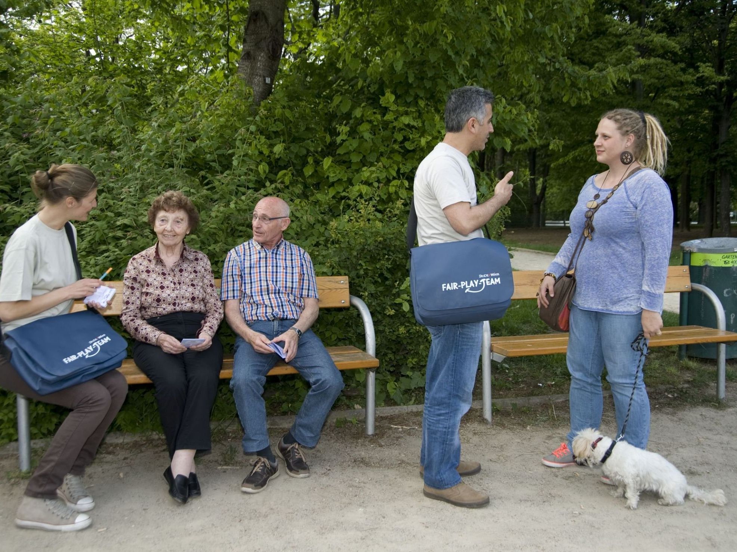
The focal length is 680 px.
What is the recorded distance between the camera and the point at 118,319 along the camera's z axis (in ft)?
15.1

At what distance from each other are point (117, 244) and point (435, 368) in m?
2.65

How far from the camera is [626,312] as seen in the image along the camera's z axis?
145 inches

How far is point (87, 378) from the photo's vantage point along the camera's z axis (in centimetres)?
349

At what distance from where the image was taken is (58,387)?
3.38 meters

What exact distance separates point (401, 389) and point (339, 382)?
124 centimetres

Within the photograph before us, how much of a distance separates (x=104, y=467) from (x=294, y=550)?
163 cm

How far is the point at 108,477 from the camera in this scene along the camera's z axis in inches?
158

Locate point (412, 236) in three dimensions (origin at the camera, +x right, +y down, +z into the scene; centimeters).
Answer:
(24, -22, 368)

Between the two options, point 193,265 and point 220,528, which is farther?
point 193,265

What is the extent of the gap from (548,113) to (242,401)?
17419 millimetres

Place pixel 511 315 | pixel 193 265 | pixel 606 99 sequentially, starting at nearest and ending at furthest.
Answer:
pixel 193 265
pixel 511 315
pixel 606 99

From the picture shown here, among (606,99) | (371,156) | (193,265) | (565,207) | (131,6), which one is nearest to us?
(193,265)

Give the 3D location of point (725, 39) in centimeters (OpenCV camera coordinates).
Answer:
(1069, -708, 2031)

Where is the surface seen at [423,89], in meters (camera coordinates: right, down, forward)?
(0.56, -1.89, 6.88)

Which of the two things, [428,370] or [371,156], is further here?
[371,156]

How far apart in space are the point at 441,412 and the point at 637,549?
3.68 feet

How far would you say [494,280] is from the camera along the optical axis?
344cm

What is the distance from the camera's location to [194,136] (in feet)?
22.2

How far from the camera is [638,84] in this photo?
19.3 metres

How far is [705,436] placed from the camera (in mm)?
4750

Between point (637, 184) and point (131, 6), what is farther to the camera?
point (131, 6)

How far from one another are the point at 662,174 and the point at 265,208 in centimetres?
238
